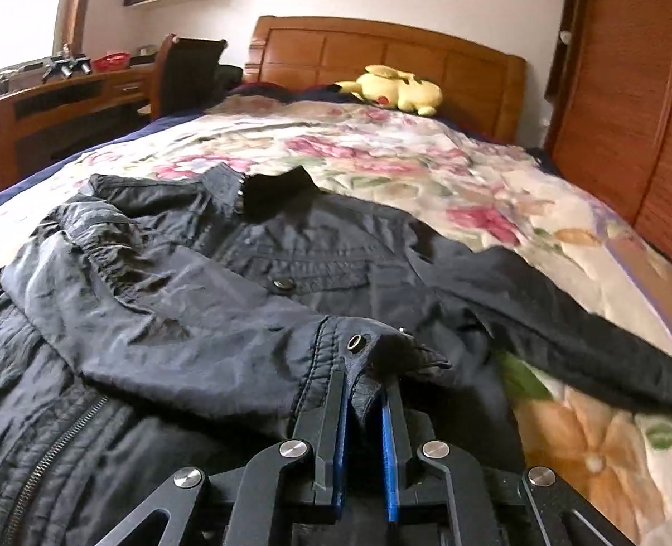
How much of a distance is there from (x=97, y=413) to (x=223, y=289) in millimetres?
108

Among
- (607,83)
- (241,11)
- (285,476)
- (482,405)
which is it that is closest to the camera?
(285,476)

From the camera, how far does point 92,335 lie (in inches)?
6.34

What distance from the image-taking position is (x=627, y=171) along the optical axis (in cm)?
72.1

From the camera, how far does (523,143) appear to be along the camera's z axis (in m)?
1.625

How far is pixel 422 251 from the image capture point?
313mm

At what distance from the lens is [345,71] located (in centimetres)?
163.7

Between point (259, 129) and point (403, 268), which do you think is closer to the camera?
point (403, 268)

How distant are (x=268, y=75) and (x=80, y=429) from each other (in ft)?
6.532

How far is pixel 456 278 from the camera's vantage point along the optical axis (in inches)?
10.48

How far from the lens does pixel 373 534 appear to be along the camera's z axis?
0.360 ft

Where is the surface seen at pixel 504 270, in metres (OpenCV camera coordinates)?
(0.141, -0.003, 0.268)

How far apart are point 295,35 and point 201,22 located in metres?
0.654

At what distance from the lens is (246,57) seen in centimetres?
169.2

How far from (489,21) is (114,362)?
2.090 m

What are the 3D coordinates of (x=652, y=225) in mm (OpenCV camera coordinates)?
(784, -129, 597)

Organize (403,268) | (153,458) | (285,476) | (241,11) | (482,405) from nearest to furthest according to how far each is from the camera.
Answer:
(285,476) → (153,458) → (482,405) → (403,268) → (241,11)

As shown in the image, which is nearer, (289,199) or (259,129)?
(289,199)

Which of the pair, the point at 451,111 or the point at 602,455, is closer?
the point at 602,455

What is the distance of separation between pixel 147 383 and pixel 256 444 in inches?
2.30

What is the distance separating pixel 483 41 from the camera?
4.747ft

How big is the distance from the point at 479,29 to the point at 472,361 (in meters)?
1.963

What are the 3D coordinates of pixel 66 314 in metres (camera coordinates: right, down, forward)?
(-0.168, 0.024, 0.168)
